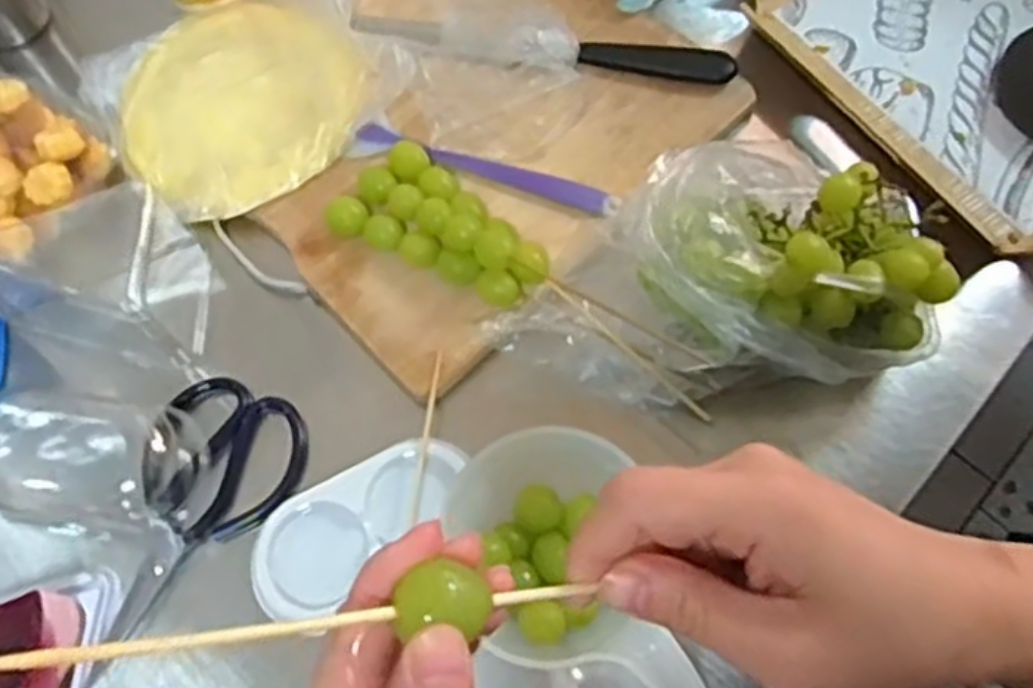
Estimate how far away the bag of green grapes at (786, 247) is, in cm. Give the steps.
Opposite edges: (615, 219), (938, 346)
True size ~ 21.6 cm
Size in the image = sqrt((938 - 615)**2 + (346 - 219)**2) = 347 px
Focal length ~ 930 px
Depth = focal length * true size / size in the image = 930 * 21.6 / 347 = 57.9 cm
